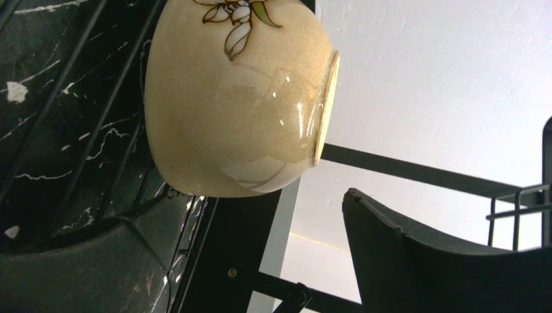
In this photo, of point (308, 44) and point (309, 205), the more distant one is point (309, 205).
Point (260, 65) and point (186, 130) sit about 0.04 metres from each other.
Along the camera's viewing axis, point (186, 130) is 0.11 metres out.
